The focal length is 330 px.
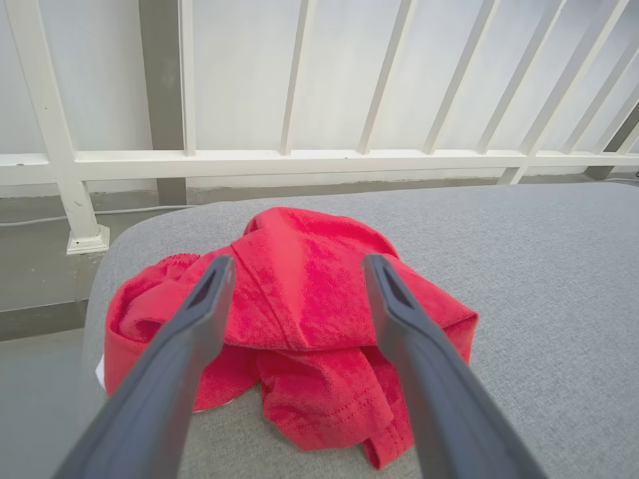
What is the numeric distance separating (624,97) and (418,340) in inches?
57.82

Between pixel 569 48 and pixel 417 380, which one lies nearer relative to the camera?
pixel 417 380

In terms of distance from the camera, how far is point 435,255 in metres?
0.317

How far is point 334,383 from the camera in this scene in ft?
0.517

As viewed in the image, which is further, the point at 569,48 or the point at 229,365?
the point at 569,48

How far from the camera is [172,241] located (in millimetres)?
286

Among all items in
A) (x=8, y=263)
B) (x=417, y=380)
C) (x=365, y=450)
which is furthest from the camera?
(x=8, y=263)

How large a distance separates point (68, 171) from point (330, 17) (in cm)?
66.8

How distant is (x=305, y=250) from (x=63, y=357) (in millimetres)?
547

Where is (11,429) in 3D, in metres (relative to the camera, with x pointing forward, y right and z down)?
(0.398, -0.432, 0.270)

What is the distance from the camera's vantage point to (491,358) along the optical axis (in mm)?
237

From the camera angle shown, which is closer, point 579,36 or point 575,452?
point 575,452

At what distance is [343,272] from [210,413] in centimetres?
11.2

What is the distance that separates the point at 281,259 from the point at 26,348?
58.9cm

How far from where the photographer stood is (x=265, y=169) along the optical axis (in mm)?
644

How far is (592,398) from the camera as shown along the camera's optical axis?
22.5cm

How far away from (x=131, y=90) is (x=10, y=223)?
0.383m

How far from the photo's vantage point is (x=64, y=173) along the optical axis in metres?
0.493

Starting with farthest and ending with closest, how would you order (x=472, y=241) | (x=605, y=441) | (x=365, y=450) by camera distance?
(x=472, y=241) > (x=605, y=441) > (x=365, y=450)

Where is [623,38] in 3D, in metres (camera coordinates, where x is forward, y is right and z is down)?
(0.927, 0.845, -0.560)

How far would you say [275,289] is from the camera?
0.164 m

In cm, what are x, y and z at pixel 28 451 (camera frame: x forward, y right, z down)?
(38.6, -39.3, 29.0)

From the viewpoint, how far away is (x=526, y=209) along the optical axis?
0.435m
